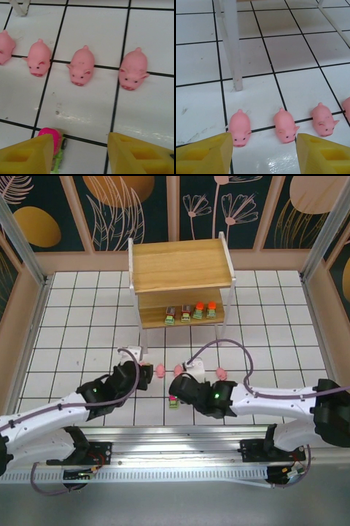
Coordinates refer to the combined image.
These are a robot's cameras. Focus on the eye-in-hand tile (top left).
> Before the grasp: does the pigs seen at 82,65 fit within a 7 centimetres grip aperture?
Yes
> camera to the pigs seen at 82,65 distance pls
The distance between the lens and the pigs seen at 82,65 is 17.8 centimetres.
